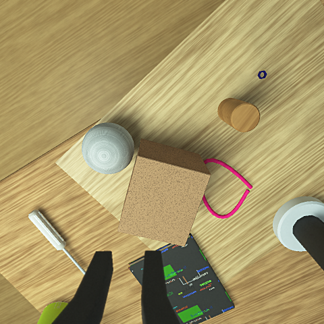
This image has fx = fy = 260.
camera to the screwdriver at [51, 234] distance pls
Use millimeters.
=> 395 mm.
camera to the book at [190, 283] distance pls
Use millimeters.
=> 440 mm.
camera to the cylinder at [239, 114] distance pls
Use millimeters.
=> 291 mm.
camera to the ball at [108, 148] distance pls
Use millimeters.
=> 303 mm.
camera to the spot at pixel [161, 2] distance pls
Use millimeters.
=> 1001 mm.
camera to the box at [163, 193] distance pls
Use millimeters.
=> 303 mm.
